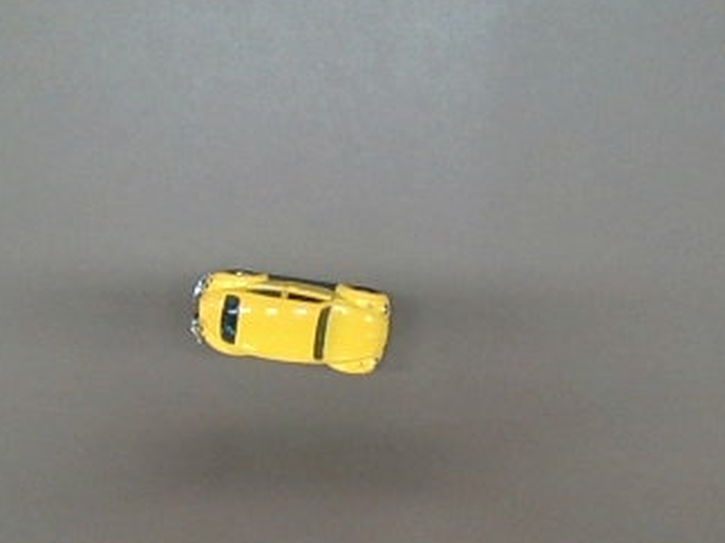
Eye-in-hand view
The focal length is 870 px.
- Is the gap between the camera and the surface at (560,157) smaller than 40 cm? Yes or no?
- No.
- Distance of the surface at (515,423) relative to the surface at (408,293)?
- It's about 10.0 cm.
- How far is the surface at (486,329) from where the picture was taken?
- Roughly 49.8 cm.
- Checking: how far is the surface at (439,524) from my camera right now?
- Maybe 51.6 cm.
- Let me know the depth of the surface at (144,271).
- Around 48.5 cm.
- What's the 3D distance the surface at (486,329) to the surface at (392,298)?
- I get 5.7 cm.
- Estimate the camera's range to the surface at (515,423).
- It's roughly 50.8 cm from the lens.
